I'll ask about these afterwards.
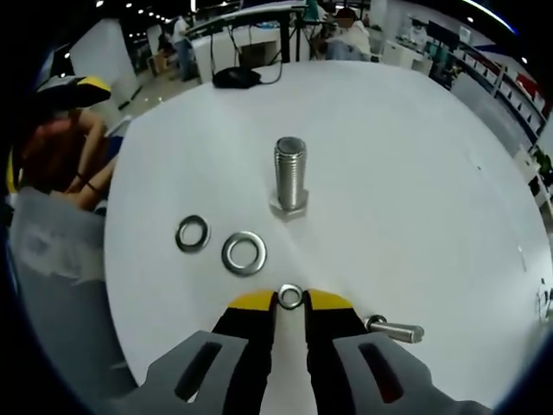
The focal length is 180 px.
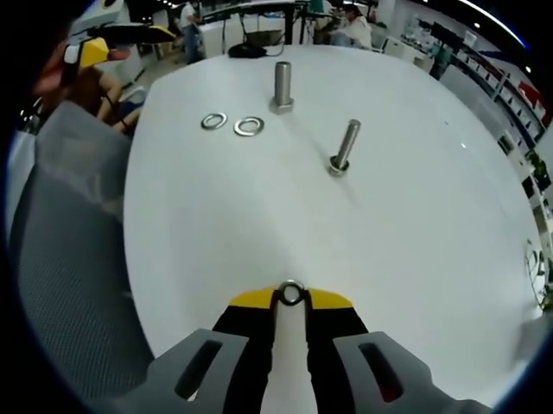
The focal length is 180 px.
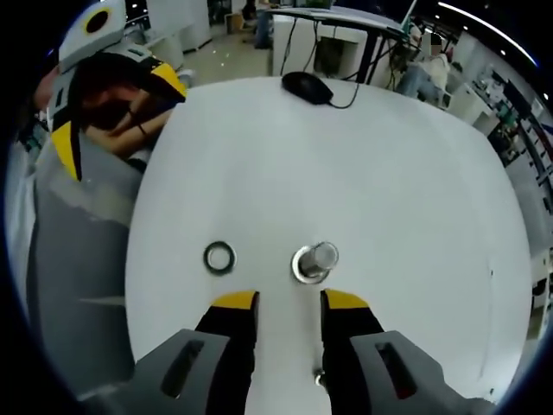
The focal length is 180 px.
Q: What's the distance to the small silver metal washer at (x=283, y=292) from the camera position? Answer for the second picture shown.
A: 12.3 cm
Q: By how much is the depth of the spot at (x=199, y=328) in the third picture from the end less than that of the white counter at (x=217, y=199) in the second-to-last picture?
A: 4.7 cm
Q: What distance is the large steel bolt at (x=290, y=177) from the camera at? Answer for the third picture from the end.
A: 11.5 cm
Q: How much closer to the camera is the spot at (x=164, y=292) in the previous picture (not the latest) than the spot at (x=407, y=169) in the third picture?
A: 11.5 cm
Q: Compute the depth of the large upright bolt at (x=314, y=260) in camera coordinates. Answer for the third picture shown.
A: 11.5 cm
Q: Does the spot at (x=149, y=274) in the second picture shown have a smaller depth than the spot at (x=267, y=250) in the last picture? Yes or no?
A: Yes
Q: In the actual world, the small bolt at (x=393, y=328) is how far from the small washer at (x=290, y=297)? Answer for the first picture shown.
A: 7.5 cm
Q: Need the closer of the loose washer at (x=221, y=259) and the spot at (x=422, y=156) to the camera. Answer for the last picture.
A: The loose washer at (x=221, y=259)
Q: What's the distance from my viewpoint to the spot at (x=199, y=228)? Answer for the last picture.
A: 18.8 cm
